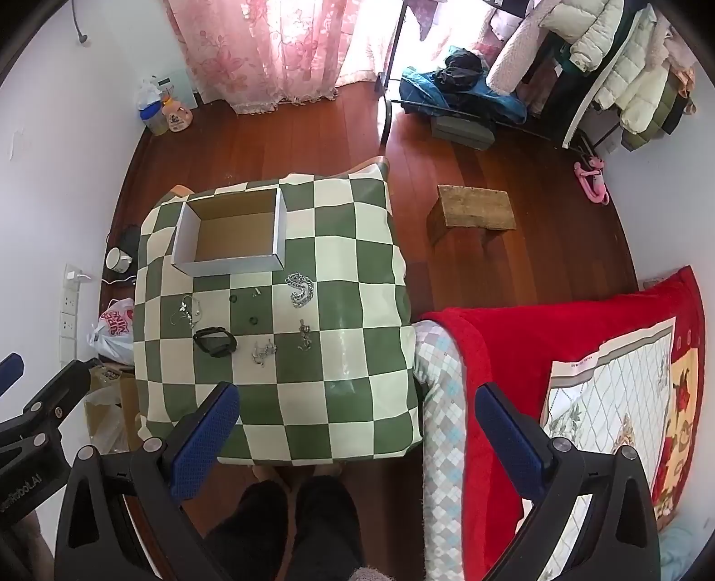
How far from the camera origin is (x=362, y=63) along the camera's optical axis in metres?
1.129

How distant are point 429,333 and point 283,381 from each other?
0.285 m

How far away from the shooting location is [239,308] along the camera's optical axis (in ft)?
1.423

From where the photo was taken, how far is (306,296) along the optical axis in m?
0.446

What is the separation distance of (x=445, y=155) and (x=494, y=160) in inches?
11.02

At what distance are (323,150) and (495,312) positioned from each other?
37.70 inches

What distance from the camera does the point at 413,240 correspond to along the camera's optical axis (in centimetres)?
101.7

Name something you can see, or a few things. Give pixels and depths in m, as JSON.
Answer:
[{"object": "red blanket", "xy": [517, 359], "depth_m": 0.436}]

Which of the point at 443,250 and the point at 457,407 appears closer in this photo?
the point at 457,407

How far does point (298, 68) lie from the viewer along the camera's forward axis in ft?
3.034

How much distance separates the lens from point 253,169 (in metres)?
1.046

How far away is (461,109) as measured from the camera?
103.2 centimetres

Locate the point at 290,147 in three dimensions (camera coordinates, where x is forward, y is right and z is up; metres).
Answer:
(1.085, -0.292, 0.627)

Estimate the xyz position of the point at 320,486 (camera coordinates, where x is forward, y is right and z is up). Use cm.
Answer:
(64.5, -10.6, -55.2)

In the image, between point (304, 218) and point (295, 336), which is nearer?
point (295, 336)

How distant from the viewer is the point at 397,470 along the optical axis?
80.0cm

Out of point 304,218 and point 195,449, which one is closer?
point 195,449

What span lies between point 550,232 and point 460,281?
610 millimetres
